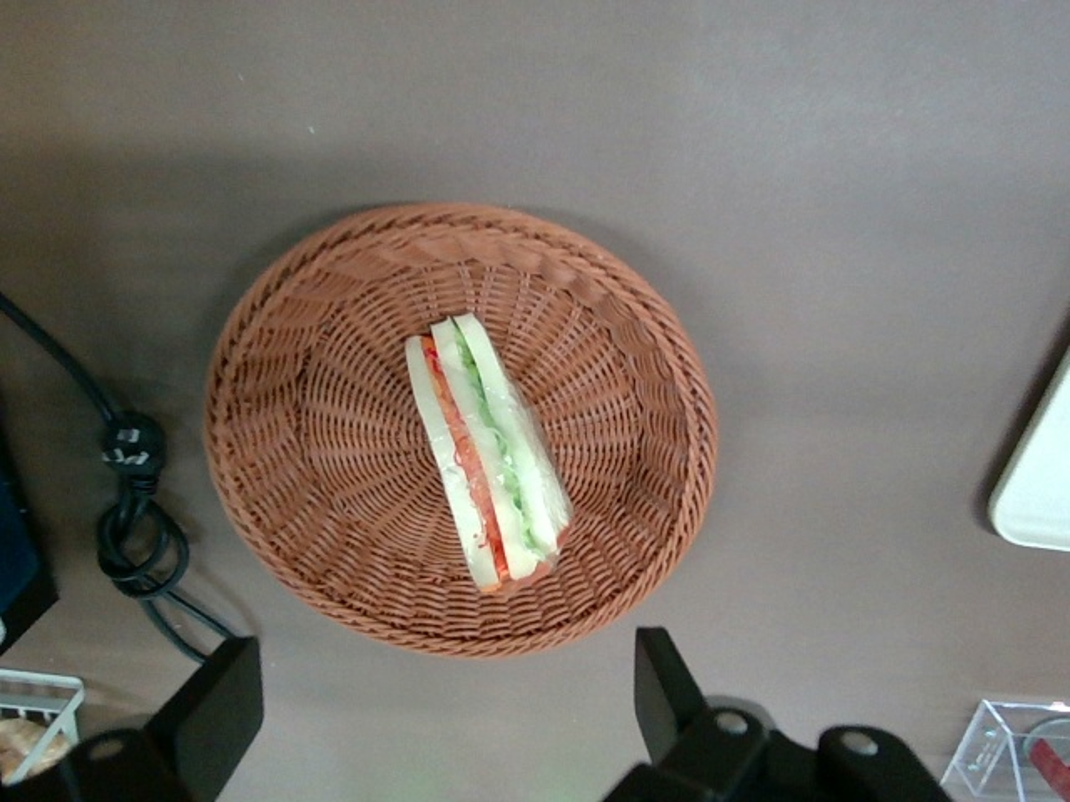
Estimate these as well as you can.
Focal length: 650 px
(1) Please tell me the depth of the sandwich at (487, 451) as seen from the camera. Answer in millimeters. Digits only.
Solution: 330
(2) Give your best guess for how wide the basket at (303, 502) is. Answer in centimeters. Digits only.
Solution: 29
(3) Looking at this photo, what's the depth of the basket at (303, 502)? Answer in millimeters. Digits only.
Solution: 420
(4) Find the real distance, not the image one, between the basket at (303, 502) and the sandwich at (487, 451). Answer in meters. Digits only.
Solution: 0.16
